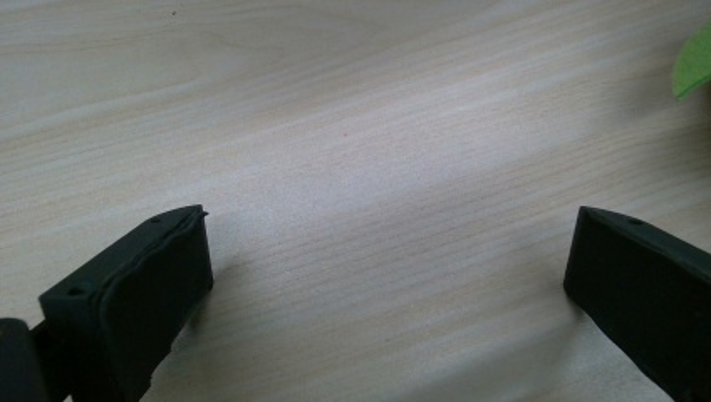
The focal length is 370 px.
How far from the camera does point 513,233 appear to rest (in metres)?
0.10

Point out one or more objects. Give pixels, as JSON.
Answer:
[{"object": "scarf", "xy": [693, 67]}]

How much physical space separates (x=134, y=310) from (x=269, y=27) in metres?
0.12

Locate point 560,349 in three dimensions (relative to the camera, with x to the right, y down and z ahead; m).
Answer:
(0.052, 0.037, 0.091)

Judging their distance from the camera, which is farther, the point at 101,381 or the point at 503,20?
the point at 503,20

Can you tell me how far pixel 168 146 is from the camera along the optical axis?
0.12m

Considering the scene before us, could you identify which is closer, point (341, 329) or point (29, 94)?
point (341, 329)

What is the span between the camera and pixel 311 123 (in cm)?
12.1

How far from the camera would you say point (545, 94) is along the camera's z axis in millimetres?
126

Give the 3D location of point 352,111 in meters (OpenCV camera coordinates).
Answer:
(-0.001, -0.030, 0.123)

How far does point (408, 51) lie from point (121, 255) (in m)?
0.11

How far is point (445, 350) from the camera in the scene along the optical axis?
9.1 cm

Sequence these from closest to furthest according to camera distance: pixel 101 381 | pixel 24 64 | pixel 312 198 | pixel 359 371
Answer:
1. pixel 101 381
2. pixel 359 371
3. pixel 312 198
4. pixel 24 64

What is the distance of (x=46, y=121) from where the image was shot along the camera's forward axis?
12.2 centimetres

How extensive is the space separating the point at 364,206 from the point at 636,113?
0.326 ft

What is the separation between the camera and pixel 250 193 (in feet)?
0.36

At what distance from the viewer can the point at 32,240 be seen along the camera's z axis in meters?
0.10

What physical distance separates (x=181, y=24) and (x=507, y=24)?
0.13 meters
